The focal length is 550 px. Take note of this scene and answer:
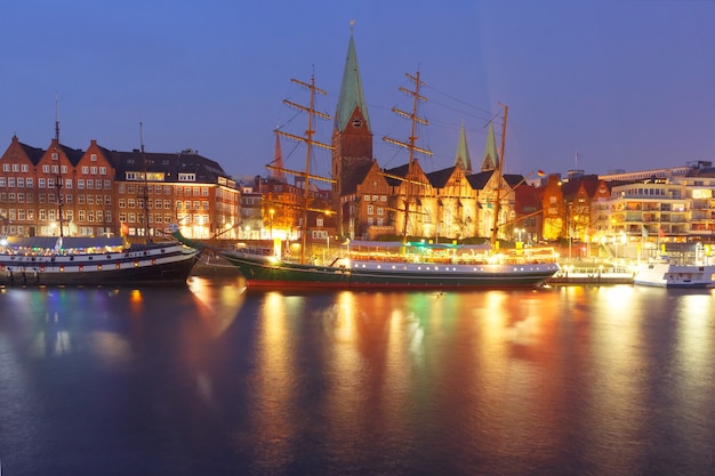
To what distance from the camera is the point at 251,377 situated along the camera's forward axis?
2186 cm

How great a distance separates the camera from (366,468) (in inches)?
547

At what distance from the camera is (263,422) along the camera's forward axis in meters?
16.9

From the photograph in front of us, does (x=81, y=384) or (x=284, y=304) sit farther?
(x=284, y=304)

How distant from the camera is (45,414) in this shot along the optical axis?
696 inches

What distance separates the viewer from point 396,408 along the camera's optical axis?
59.7 ft

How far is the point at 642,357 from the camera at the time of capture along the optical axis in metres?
25.9

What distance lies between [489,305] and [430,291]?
9477mm

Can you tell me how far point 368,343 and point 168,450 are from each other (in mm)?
14133

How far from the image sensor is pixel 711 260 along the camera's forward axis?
60.6 meters

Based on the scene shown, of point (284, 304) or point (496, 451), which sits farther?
point (284, 304)

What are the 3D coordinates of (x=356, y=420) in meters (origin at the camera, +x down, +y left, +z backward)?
(5.69, 0.02, -17.08)

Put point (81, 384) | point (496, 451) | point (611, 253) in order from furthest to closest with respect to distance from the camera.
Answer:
1. point (611, 253)
2. point (81, 384)
3. point (496, 451)

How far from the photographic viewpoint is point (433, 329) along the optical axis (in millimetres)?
31656

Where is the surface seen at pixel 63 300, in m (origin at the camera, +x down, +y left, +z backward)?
(4.87, 22.80, -42.53)

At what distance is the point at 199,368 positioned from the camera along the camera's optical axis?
2325cm

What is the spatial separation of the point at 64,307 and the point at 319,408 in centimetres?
2853

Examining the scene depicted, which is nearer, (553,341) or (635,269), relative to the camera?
(553,341)

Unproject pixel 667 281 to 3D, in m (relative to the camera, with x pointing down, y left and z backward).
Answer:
(4.49, -32.11, -56.81)

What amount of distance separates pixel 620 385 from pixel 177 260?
43.2 m

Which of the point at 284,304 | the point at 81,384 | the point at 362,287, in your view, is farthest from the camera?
the point at 362,287

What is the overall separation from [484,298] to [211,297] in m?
22.9

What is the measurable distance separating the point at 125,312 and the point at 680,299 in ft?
146
